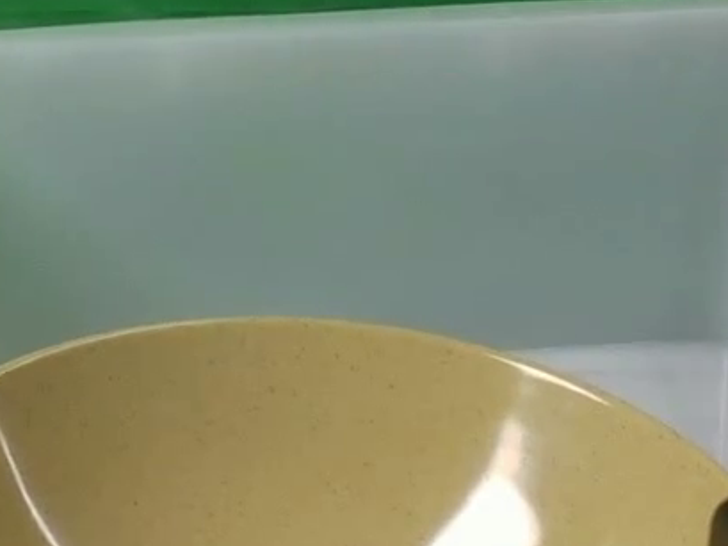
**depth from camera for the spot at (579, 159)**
Roughly 0.687 m.

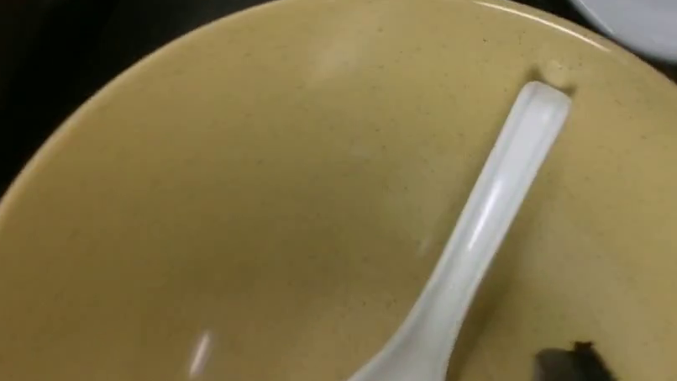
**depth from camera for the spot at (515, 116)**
Roughly 0.237 m.

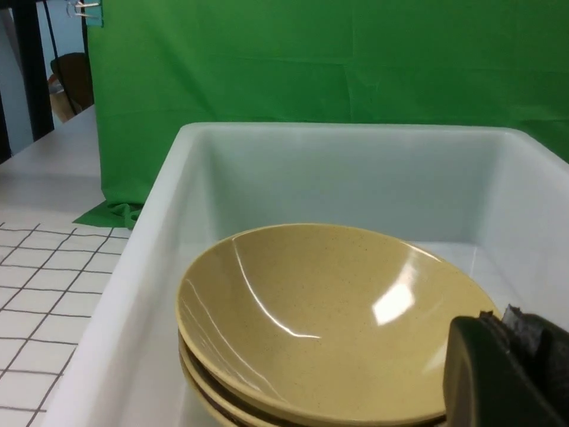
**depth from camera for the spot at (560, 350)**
Roughly 0.098 m.

